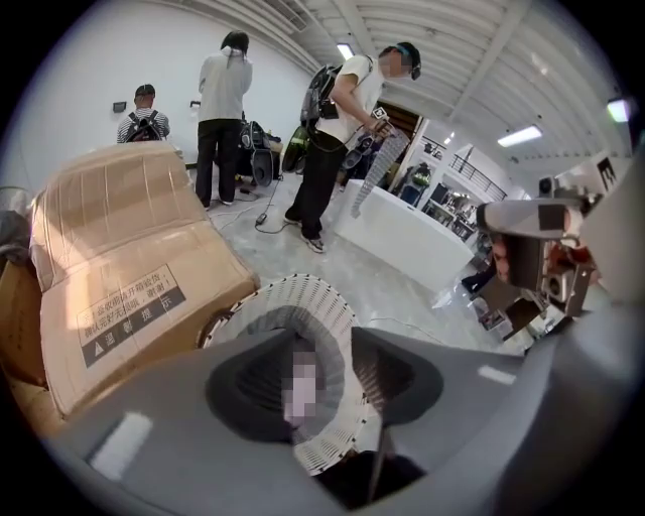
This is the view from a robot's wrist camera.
(1) Give a pixel on the basket, and its distance along the optical axis in m.
Solution: x=313, y=297, 0.46 m
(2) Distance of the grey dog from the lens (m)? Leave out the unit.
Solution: grey dog not found
